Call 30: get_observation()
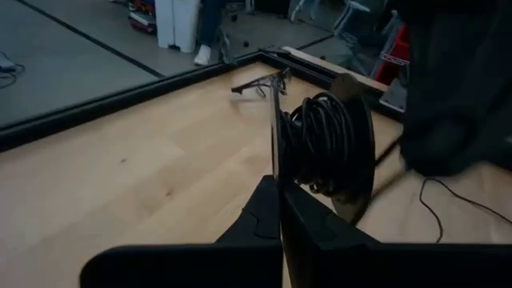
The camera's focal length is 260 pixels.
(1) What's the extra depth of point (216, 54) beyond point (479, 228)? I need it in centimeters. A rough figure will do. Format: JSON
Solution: {"value_cm": 232}
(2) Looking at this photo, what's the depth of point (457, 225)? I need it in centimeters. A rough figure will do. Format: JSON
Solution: {"value_cm": 31}
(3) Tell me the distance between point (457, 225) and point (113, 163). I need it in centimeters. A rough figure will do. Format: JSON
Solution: {"value_cm": 41}
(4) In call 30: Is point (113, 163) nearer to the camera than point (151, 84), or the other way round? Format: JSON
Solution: {"value": "point (113, 163)"}
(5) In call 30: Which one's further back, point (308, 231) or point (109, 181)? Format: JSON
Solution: {"value": "point (109, 181)"}
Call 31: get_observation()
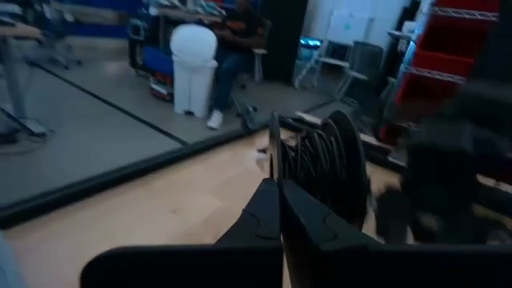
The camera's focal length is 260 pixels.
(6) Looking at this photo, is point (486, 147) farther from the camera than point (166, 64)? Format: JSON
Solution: {"value": false}
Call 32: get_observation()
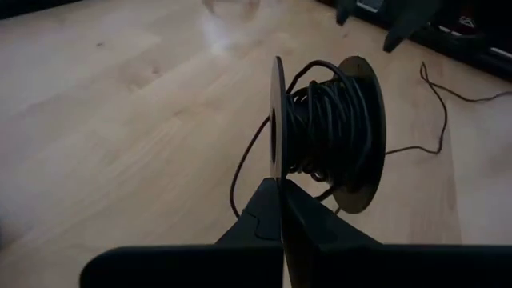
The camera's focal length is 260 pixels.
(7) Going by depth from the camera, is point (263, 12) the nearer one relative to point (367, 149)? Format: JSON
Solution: {"value": false}
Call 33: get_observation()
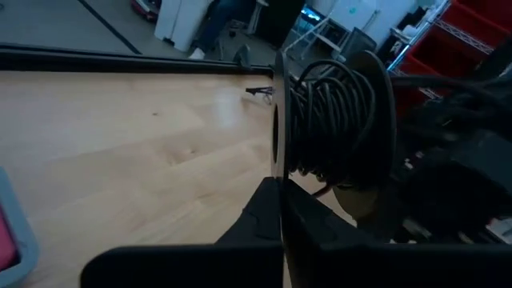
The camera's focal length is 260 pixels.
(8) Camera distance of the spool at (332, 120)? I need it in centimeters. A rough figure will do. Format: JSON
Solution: {"value_cm": 11}
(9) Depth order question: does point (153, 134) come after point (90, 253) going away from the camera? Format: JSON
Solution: {"value": true}
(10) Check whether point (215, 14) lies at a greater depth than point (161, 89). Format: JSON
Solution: {"value": true}
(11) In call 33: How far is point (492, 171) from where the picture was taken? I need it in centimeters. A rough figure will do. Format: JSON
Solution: {"value_cm": 16}
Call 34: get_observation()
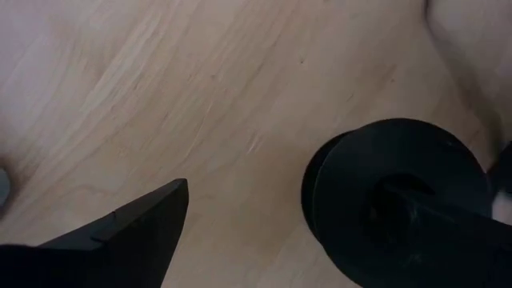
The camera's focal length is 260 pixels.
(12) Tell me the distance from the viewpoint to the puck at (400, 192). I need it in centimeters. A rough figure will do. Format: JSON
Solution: {"value_cm": 9}
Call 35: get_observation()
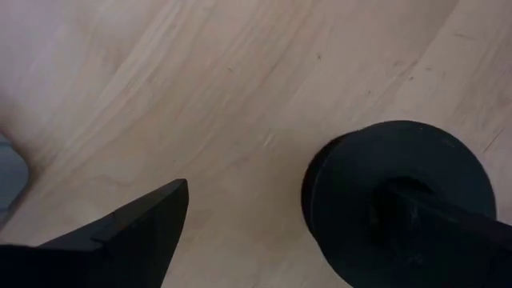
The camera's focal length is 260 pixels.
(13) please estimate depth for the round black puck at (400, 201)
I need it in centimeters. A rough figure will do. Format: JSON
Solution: {"value_cm": 9}
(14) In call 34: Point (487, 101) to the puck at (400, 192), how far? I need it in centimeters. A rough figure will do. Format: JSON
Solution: {"value_cm": 9}
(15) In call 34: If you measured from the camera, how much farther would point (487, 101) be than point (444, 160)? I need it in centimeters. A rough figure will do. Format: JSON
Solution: {"value_cm": 3}
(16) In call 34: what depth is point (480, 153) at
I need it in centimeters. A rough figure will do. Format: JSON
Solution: {"value_cm": 13}
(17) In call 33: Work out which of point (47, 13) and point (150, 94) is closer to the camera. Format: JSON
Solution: {"value": "point (150, 94)"}
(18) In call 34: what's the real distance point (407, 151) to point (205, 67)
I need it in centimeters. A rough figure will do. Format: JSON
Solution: {"value_cm": 10}
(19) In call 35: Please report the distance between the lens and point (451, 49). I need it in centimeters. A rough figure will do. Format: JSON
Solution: {"value_cm": 13}
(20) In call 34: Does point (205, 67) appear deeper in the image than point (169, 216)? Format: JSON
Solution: {"value": true}
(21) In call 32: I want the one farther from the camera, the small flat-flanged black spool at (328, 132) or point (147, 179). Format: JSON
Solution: {"value": "point (147, 179)"}
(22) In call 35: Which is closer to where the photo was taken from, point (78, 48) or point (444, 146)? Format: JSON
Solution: {"value": "point (444, 146)"}
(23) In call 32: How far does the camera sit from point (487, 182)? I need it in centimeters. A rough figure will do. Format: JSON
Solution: {"value_cm": 27}
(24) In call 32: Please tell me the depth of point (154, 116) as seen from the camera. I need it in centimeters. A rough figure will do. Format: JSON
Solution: {"value_cm": 22}
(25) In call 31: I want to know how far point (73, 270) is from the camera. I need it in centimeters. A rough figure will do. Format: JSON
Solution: {"value_cm": 24}
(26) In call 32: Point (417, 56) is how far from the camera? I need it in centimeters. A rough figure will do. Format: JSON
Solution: {"value_cm": 45}
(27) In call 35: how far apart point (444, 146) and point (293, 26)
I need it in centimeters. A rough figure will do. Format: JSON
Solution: {"value_cm": 9}
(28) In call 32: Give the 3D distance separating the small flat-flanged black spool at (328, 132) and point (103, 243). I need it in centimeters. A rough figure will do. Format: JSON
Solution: {"value_cm": 14}
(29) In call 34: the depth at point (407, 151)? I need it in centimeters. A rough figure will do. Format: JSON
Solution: {"value_cm": 10}
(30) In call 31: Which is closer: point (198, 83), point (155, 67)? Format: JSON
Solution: {"value": "point (198, 83)"}
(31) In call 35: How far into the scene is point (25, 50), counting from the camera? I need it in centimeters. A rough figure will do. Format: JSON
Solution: {"value_cm": 14}
